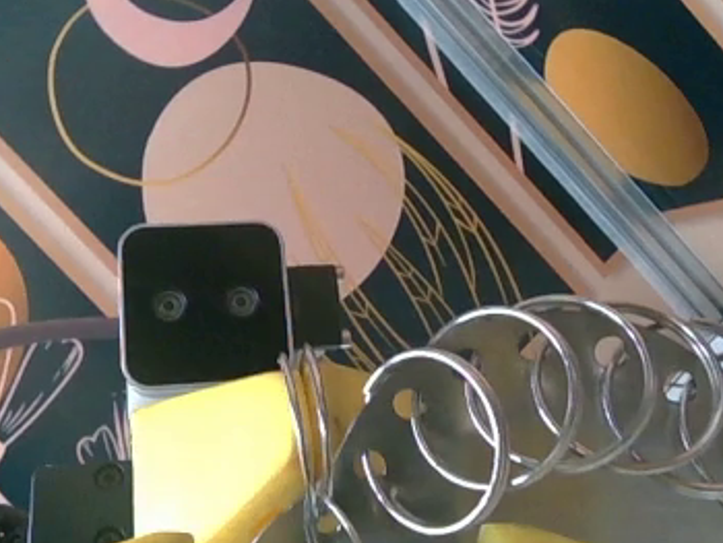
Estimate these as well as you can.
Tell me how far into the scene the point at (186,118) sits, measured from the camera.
763 mm

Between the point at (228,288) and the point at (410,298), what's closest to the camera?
The point at (228,288)

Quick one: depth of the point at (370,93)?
806 mm

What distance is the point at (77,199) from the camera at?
735 mm

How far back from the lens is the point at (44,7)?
735 mm

